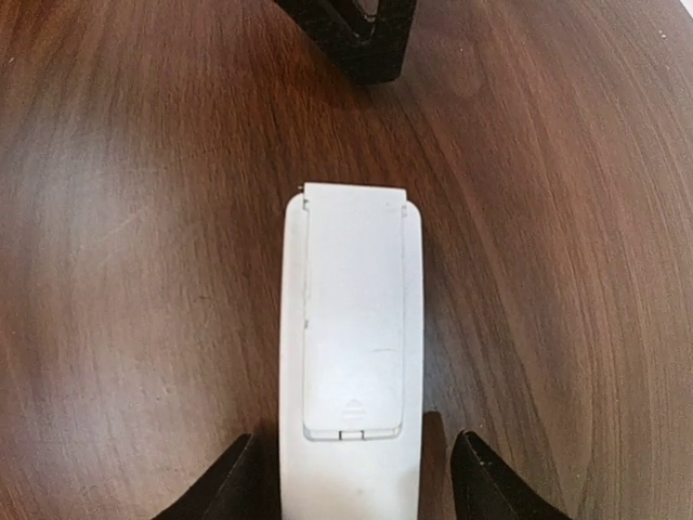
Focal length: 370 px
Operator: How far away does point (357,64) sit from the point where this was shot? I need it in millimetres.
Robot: 99 millimetres
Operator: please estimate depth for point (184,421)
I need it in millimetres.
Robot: 92 millimetres
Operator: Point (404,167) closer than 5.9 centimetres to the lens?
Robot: no
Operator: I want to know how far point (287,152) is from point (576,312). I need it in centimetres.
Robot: 12.0 centimetres
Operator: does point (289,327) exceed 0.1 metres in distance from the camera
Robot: no
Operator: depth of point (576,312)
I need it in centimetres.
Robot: 12.2 centimetres
